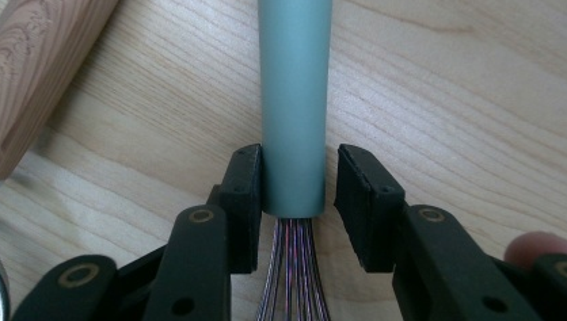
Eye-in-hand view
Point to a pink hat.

This image doesn't seem to have a pink hat in it.

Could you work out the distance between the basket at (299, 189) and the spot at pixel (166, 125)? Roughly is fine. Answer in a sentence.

I can't see the basket here.

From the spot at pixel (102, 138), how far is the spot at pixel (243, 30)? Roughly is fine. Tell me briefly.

About 69mm apart.

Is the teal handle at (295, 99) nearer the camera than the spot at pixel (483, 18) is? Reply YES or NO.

YES

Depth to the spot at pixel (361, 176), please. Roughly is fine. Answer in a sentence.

The camera is 81mm from the spot at pixel (361, 176).

